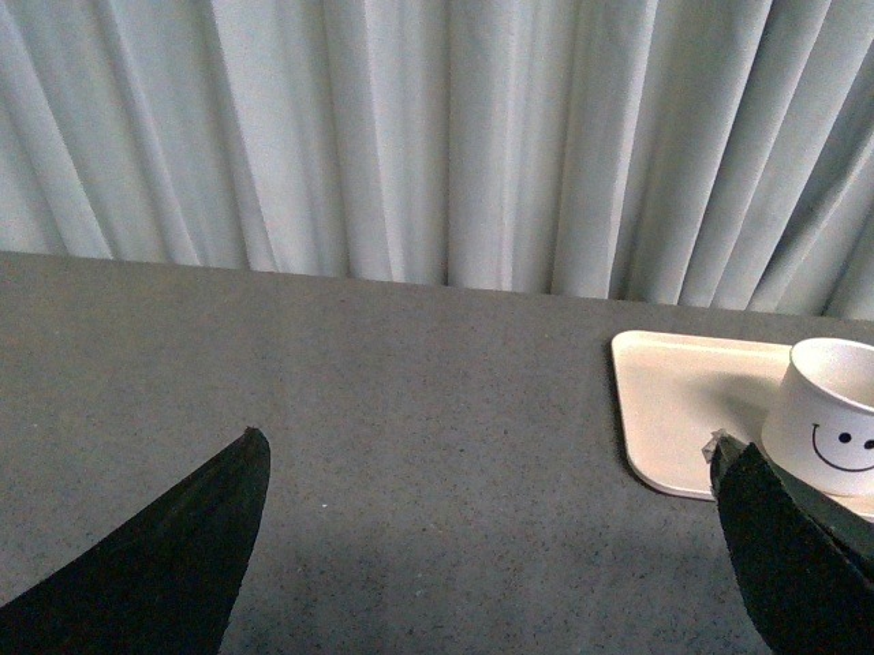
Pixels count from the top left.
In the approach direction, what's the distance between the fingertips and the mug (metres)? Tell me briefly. Something like 0.209 meters.
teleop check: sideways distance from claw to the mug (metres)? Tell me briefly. Probably 0.252 meters right.
